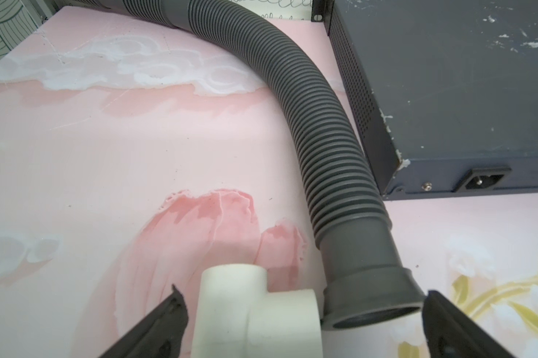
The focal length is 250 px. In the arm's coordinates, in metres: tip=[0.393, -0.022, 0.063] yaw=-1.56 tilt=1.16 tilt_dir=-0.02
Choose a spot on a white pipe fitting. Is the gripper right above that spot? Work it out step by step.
White pipe fitting: pixel (256, 339)
Going straight down, the gripper lands at: (302, 316)
Error right in the picture ≈ -0.019 m
Error up in the picture ≈ -0.008 m
Picture right, in the arm's axes = (cos(yaw), sin(yaw)) = (cos(-1.56), sin(-1.56)) = (0.011, -1.000)
Picture up, in the arm's axes = (-sin(yaw), cos(yaw)) = (1.000, 0.011)
Move = error right · picture right + error up · picture up = -0.019 · (0.011, -1.000) + (-0.008) · (1.000, 0.011) = (-0.008, 0.019) m
New position = tip + move = (0.393, -0.022) + (-0.008, 0.019) = (0.385, -0.003) m
Distance to move = √((-0.008)² + 0.019²) = 0.021 m
Lined up (within 0.02 m)? 0.021 ≥ 0.02, so no
